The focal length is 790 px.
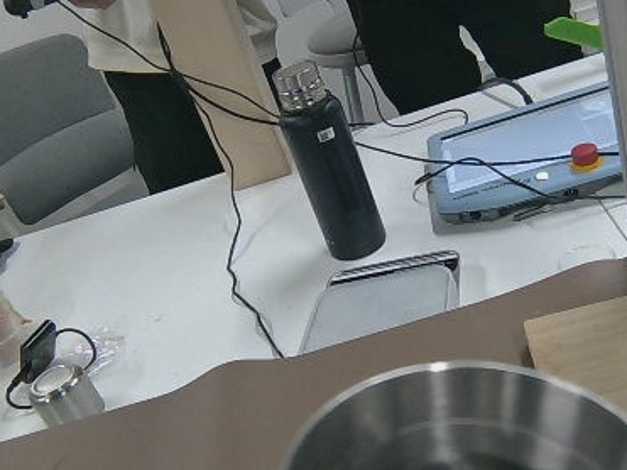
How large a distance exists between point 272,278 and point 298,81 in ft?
0.793

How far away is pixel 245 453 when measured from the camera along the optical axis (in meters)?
0.530

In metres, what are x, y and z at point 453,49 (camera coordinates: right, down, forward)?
(0.275, -0.363, 1.529)

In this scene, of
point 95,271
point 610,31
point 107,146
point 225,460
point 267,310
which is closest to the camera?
point 610,31

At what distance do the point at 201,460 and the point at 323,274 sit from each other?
393 millimetres

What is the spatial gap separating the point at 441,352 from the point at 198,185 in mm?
796

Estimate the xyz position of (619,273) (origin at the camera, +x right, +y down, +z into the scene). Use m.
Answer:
(0.219, 0.027, 0.545)

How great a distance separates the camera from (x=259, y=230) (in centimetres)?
106.6

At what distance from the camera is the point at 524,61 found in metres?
1.504

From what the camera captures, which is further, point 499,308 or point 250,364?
point 250,364

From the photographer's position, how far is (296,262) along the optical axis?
954mm

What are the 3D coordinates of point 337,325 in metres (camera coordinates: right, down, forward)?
(0.023, 0.086, 0.750)

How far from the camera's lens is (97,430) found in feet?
2.028

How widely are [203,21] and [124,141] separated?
1335 millimetres

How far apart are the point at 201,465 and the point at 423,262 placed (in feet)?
1.133

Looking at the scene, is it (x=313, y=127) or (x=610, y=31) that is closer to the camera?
(x=610, y=31)

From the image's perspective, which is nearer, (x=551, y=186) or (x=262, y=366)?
(x=262, y=366)

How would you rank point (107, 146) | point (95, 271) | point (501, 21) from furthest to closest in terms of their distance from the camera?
point (107, 146) → point (501, 21) → point (95, 271)

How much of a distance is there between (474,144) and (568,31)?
275mm

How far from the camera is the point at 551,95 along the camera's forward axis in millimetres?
1096

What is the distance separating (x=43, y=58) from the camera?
7.378 feet

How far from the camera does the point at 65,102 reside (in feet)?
7.550

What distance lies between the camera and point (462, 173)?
93.4cm
